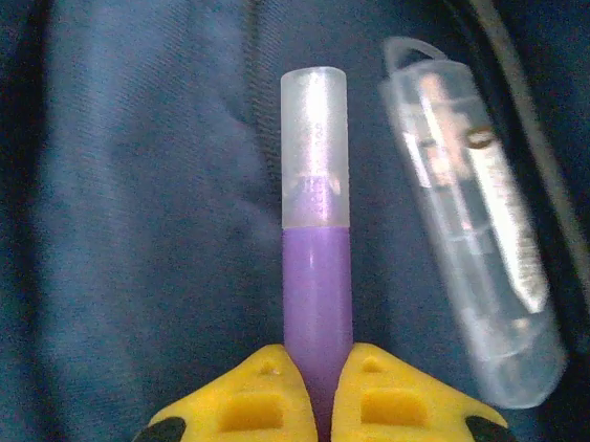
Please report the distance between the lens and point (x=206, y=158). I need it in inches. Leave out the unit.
4.3

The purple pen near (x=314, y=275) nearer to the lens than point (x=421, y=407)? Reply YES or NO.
NO

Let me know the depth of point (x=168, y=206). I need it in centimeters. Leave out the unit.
10.9

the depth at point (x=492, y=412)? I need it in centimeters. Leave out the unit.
6.2

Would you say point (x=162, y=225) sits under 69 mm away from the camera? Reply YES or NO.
NO

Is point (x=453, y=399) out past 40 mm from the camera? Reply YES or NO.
YES

